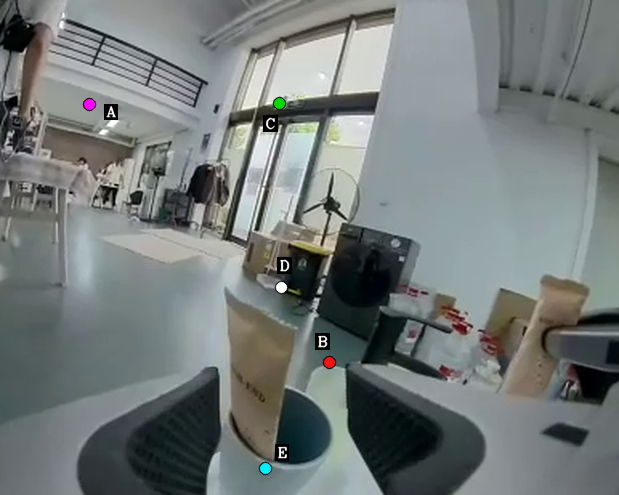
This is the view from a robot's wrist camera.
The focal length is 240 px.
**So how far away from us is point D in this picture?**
Point D sits about 8.2 feet away.

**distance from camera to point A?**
Estimated at 13.0 feet.

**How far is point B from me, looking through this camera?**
Its depth is about 4.4 feet.

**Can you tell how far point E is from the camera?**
It's about 0.4 feet away.

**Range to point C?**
12.6 feet, roughly.

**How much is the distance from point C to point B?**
Just about 13.5 feet.

